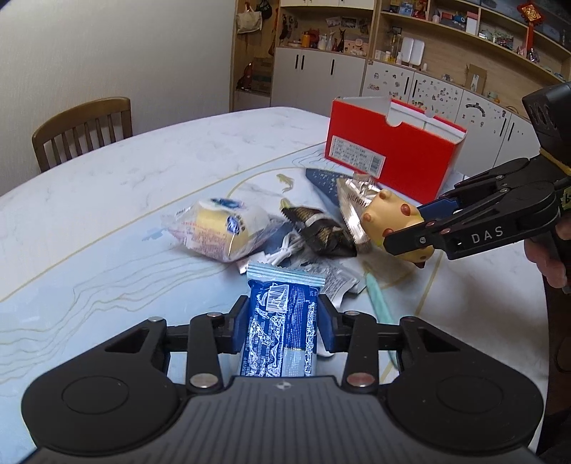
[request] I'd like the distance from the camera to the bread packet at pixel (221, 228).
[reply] It's 21.4 cm away.
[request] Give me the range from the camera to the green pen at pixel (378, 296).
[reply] Looks like 21.8 cm.
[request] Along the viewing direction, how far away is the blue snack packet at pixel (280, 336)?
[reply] That's 13.6 cm.
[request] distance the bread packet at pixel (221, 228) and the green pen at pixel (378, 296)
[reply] I'd say 14.5 cm.
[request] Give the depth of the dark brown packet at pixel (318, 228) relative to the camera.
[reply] 22.9 cm or so.
